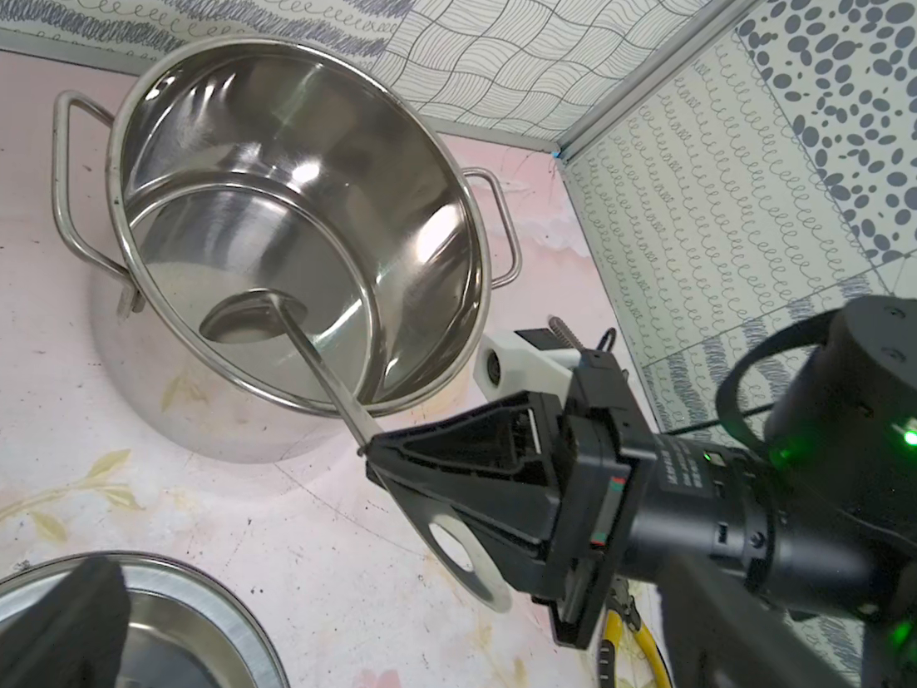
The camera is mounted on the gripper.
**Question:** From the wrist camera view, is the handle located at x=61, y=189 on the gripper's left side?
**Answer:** yes

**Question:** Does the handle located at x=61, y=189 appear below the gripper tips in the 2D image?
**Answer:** no

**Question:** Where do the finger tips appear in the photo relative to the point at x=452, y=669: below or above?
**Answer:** above

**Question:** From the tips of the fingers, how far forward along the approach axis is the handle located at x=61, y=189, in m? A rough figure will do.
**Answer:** roughly 0.20 m

